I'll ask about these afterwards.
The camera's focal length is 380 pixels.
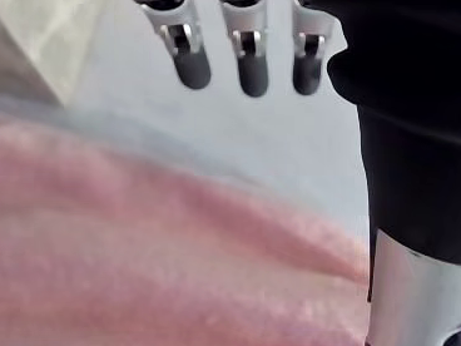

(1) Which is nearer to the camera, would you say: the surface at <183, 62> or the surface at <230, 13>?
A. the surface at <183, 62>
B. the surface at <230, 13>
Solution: B
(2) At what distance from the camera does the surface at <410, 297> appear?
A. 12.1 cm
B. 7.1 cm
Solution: B
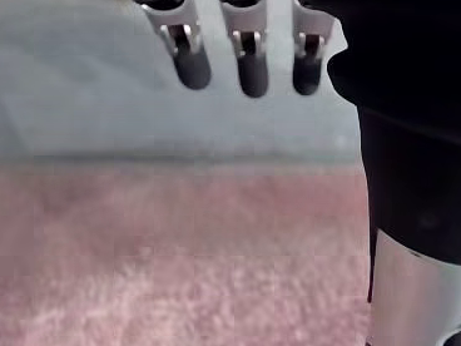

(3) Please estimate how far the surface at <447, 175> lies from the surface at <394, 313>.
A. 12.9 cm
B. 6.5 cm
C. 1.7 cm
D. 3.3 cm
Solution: D
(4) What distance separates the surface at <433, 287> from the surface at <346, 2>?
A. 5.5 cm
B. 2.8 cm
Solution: A
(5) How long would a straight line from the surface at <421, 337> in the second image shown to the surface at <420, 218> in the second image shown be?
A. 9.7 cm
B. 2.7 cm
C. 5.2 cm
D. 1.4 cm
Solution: B
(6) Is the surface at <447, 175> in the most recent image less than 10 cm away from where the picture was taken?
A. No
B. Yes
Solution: B
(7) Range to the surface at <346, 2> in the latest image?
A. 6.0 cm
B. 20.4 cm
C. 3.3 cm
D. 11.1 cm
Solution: A
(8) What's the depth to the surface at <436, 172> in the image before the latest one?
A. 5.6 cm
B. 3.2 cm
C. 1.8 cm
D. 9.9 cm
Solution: A
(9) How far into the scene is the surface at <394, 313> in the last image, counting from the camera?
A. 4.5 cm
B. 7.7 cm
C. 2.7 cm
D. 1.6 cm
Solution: B
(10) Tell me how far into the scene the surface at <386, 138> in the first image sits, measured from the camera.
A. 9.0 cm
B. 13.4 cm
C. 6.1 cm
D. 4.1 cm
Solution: C
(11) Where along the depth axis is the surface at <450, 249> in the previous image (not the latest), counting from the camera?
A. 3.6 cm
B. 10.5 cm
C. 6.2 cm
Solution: C
